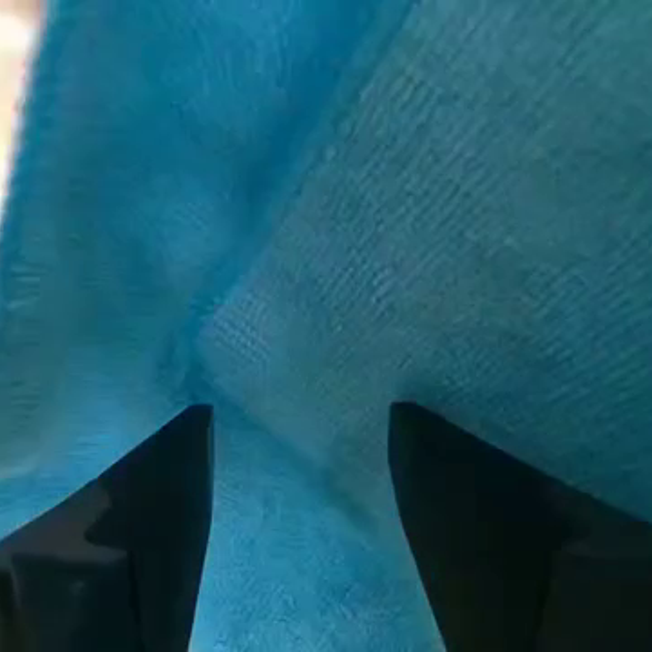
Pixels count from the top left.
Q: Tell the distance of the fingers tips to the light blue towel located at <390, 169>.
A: 0.05 meters away.
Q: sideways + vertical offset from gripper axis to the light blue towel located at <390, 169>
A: The gripper should go 0.01 meters right and 0.05 meters up.
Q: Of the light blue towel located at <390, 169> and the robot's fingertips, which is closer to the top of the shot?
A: The light blue towel located at <390, 169> is closer to the top edge than the robot's fingertips.
